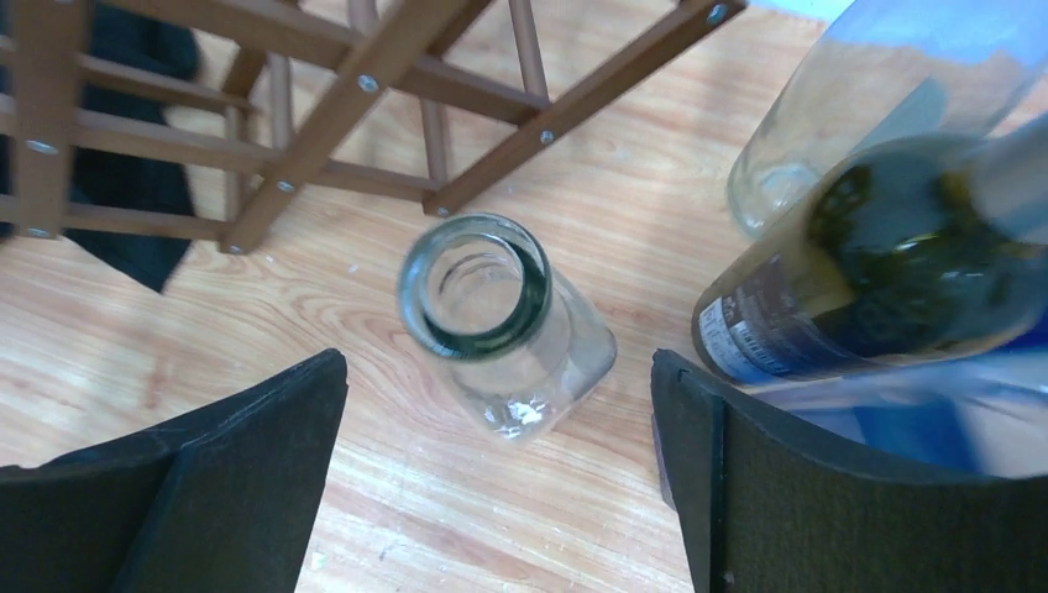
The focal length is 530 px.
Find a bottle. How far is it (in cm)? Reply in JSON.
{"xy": [892, 277], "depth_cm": 15.0}
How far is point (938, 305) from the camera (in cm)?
14.7
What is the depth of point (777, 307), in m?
0.204
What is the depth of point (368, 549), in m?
0.333
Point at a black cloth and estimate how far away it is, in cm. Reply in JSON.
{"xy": [121, 182], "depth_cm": 39.7}
